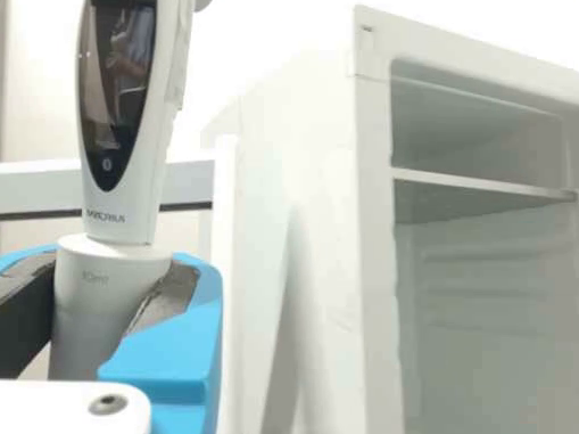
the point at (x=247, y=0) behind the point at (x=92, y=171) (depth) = 106.3 cm
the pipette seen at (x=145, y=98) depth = 11.0 cm
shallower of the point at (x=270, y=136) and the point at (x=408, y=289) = the point at (x=270, y=136)
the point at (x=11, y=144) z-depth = 139.9 cm
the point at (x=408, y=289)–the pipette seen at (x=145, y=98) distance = 65.7 cm
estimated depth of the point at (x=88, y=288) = 11.2 cm
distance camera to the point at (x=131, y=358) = 8.0 cm
